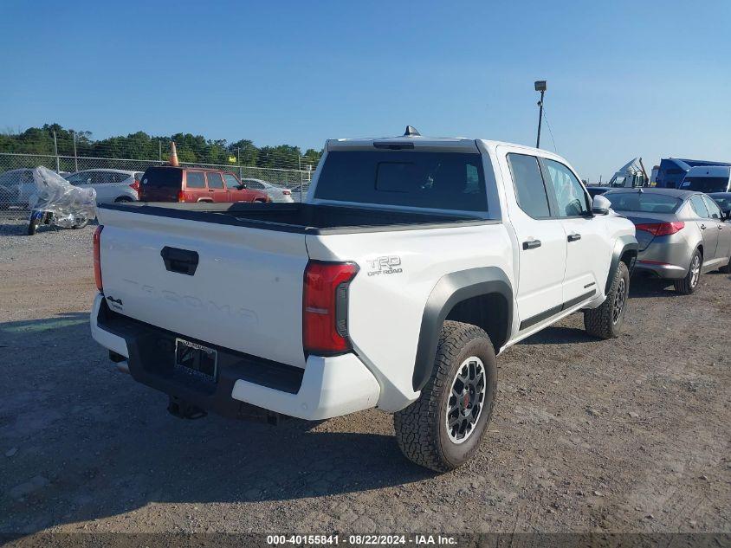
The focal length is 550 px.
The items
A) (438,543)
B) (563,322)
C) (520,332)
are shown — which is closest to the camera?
(438,543)

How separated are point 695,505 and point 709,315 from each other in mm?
5223

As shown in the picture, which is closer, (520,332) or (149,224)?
(149,224)

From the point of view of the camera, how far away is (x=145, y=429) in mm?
3657

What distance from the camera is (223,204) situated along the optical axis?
14.4ft

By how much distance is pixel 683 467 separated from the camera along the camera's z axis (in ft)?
11.2

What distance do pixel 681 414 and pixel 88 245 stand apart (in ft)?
37.6

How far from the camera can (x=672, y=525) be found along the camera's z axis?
112 inches

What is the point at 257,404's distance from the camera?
2547 mm

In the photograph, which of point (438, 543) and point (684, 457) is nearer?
point (438, 543)

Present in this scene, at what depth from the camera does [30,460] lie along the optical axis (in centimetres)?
323

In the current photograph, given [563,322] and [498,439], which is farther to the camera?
[563,322]

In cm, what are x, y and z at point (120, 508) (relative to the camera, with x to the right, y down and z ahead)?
(-125, 120, 284)

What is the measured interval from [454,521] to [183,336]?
1710 mm

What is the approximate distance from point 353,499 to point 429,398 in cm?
68

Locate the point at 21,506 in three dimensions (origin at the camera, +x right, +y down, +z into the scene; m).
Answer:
(-1.75, 1.18, 2.82)

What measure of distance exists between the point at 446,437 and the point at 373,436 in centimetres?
73

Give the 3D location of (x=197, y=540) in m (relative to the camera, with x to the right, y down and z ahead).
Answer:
(-0.79, 1.26, 2.61)

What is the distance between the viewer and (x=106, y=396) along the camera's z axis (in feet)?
13.4

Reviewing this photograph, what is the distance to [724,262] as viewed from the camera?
33.6 feet

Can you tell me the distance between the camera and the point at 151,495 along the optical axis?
296 centimetres

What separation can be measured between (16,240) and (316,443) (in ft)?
37.6

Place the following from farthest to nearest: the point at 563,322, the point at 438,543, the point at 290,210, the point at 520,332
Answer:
the point at 563,322 → the point at 290,210 → the point at 520,332 → the point at 438,543
